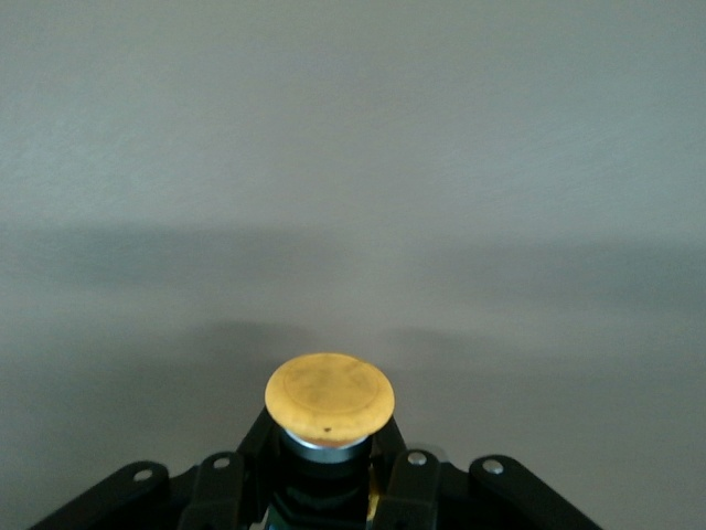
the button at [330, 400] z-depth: 11.9 centimeters
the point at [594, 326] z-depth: 21.9 centimeters
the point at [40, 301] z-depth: 22.4 centimeters
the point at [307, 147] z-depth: 21.2 centimeters
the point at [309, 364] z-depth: 13.4 centimeters
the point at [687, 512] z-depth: 23.1 centimeters
